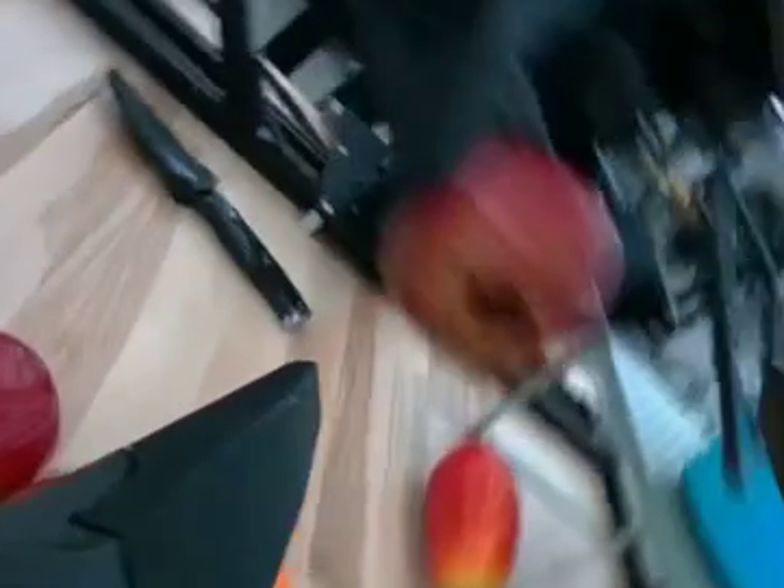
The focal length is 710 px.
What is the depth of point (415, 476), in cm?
47.5
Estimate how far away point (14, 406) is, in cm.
21.9
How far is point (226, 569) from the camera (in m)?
0.078
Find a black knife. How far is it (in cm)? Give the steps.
Position in the image: (187, 181)
Edges: (114, 94), (308, 319)
Apparent size = √((308 − 114)² + (319 − 94)²) = 297 px
Physical size ≈ 18.1 cm
Depth = focal length × physical size ÷ apparent size = 710 × 18.1 ÷ 297 = 43.3 cm
